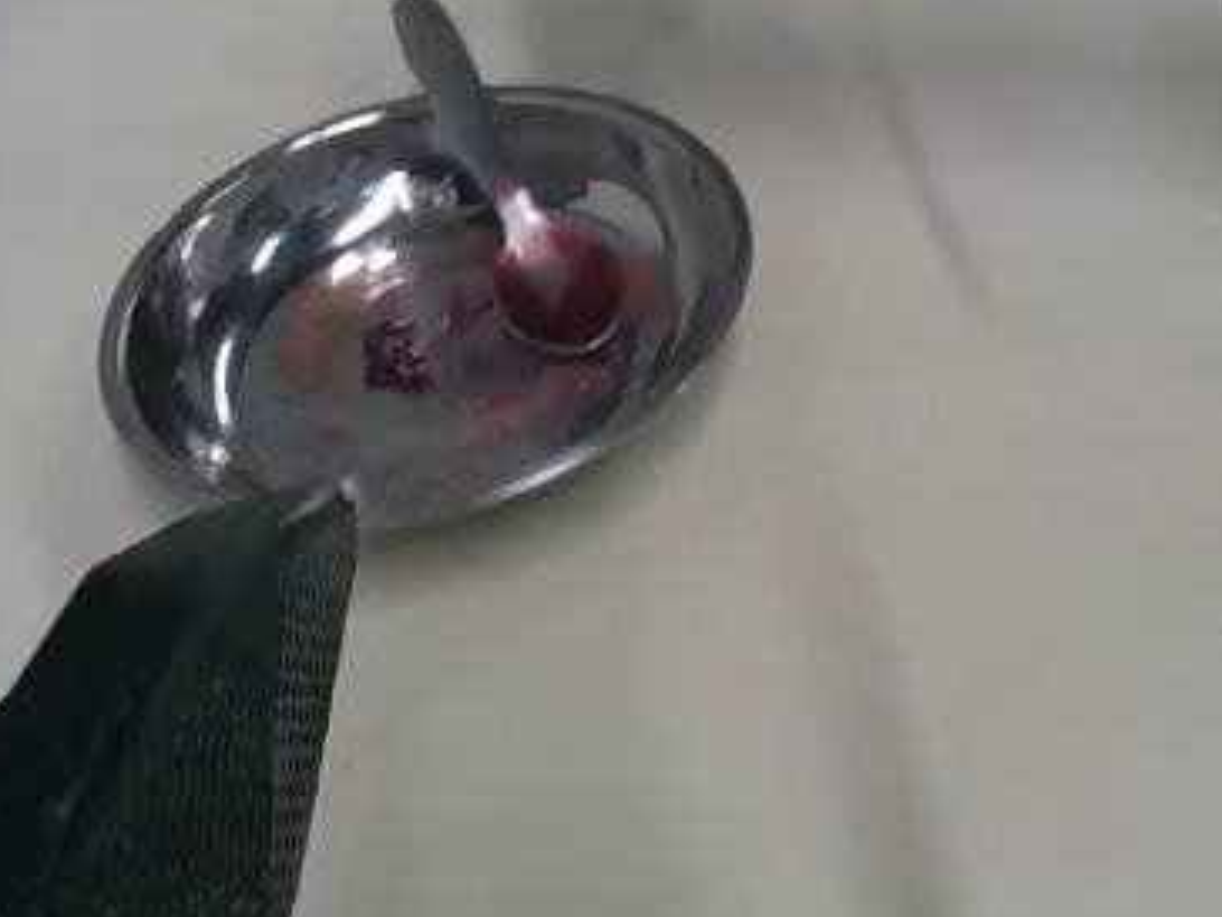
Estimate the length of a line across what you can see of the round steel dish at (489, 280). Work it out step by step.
Real span ≈ 13.7 cm
Endpoints: (119, 429), (733, 183)
Span in pixels = √((733 − 119)² + (429 − 183)²) = 661 px
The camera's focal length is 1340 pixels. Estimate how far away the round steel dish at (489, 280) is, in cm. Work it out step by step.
Distance from the camera = focal length × real span ÷ span in pixels = 1340 × 13.7 ÷ 661 = 27.8 cm
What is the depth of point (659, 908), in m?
0.206
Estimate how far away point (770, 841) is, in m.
0.212
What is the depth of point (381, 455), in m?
0.277
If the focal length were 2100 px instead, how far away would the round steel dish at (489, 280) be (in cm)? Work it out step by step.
Distance from the camera = focal length × real span ÷ span in pixels = 2100 × 13.7 ÷ 661 = 43.5 cm
